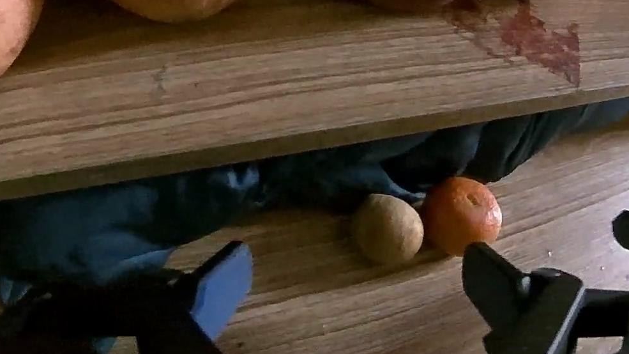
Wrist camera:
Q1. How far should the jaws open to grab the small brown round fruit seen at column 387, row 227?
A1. 27 millimeters

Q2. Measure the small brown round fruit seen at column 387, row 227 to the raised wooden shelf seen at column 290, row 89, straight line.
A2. 65 millimeters

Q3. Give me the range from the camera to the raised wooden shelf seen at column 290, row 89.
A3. 137 millimeters

